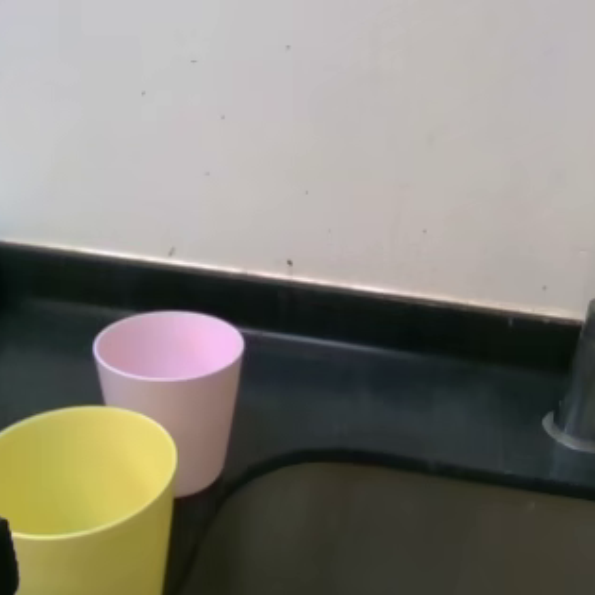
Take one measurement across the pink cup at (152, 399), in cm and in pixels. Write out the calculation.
Real size ≈ 6.5 cm
Edges: (103, 392), (232, 411)
Size in the image = √((232 - 103)² + (411 - 392)²) = 130 px
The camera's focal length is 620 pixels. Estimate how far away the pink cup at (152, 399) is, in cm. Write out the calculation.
Distance from the camera = focal length × real size / size in the image = 620 × 6.5 / 130 = 31.0 cm
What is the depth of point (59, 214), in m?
0.50
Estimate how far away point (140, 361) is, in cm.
34.6
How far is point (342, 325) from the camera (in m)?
0.49
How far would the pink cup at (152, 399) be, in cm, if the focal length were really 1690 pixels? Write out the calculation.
Distance from the camera = focal length × real size / size in the image = 1690 × 6.5 / 130 = 84.5 cm
